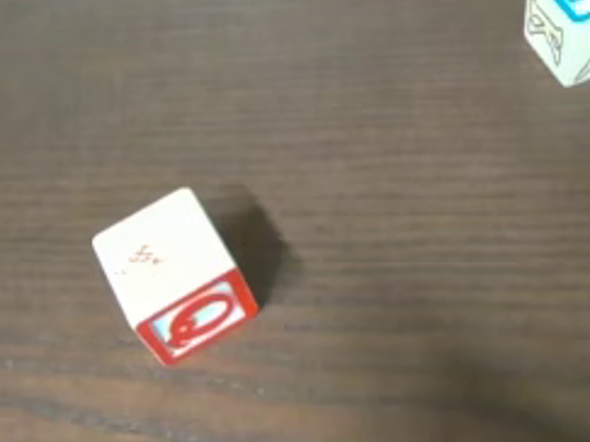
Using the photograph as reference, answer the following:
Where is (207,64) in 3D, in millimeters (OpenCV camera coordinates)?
(-31, -57, 283)

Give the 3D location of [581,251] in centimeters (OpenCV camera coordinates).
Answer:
(8.2, 0.9, 22.0)

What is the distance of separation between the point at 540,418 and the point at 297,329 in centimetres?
6.9

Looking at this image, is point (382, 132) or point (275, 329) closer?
point (275, 329)

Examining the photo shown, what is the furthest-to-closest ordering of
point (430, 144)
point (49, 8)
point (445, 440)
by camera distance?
point (49, 8) → point (430, 144) → point (445, 440)

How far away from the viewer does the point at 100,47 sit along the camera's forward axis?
0.297 m

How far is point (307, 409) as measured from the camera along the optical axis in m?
0.212

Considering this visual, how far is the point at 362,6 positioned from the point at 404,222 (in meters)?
0.094

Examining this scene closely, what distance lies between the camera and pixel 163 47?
0.955 feet

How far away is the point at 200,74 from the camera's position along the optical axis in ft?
0.921

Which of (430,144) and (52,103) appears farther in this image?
(52,103)

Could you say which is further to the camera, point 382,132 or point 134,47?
point 134,47

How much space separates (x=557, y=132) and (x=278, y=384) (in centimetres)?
11.5

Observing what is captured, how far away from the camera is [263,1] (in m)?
0.295

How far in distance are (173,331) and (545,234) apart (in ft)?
0.353

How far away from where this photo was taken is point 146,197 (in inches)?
10.10

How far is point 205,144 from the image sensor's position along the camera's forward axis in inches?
10.38

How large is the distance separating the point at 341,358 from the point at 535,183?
7.9cm

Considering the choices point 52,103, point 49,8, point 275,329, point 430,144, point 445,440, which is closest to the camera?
point 445,440

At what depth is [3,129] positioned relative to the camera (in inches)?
11.12

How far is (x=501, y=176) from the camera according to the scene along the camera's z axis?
0.238 m

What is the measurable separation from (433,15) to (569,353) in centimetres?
13.1

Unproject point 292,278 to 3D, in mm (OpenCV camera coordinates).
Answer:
(0, 16, 233)
